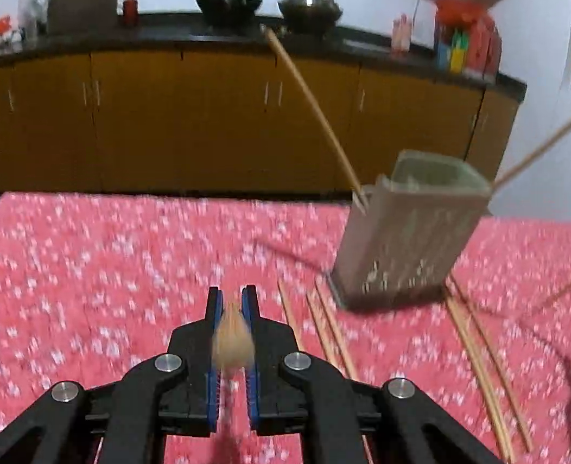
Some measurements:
Between the surface at (490, 106) and the surface at (312, 246), the one more in the foreground is the surface at (312, 246).
Of the surface at (195, 313) and the surface at (7, 405), the one in front from the camera's view is the surface at (7, 405).
The surface at (425, 99) is at a depth of 148.7cm.
Of the surface at (484, 195) and the surface at (493, 60), the one farther from the camera is the surface at (493, 60).
The distance from the surface at (425, 99) to the surface at (493, 60) is 78.9cm.
The 3D distance between the surface at (312, 246) and the surface at (7, 405) comes to 35.8cm.
